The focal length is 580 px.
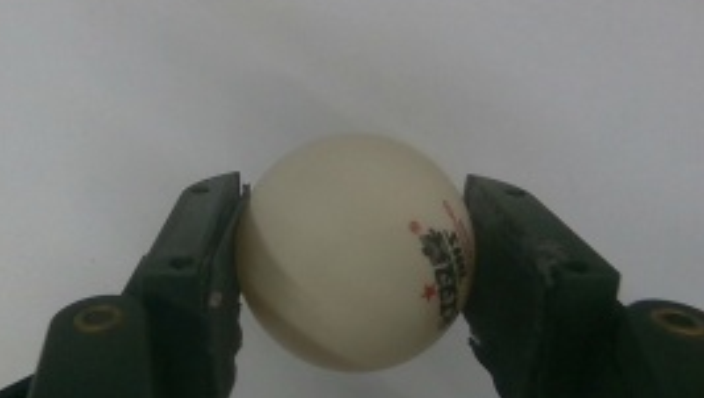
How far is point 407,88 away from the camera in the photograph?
19.6cm

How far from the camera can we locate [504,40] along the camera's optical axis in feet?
0.68

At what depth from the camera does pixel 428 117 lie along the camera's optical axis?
0.639 feet

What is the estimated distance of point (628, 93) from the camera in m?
0.21

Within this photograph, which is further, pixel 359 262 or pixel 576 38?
pixel 576 38

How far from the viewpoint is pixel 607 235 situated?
0.634 ft

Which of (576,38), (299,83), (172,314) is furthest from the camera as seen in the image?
(576,38)

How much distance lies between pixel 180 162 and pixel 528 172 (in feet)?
0.37

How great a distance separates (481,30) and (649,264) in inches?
3.77

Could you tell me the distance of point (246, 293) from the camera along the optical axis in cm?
8.9

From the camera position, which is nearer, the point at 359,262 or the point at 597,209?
the point at 359,262

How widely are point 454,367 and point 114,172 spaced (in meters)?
0.12

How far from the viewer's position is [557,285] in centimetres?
7.3

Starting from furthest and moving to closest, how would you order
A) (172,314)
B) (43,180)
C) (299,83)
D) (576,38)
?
(576,38) > (299,83) > (43,180) > (172,314)

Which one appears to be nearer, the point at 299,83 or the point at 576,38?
the point at 299,83

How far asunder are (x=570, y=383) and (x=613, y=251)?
12.7 cm

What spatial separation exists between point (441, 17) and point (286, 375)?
0.13 metres

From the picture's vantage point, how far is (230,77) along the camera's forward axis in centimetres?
18.7

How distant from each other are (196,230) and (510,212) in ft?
0.15

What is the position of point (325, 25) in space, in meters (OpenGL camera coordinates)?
(-0.010, 0.060, -0.198)

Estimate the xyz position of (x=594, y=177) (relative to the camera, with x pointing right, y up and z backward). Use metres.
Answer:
(0.080, 0.007, -0.198)

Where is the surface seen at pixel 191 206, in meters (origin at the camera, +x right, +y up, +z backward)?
(-0.026, -0.001, -0.090)

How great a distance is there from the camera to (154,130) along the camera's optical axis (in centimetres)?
17.8
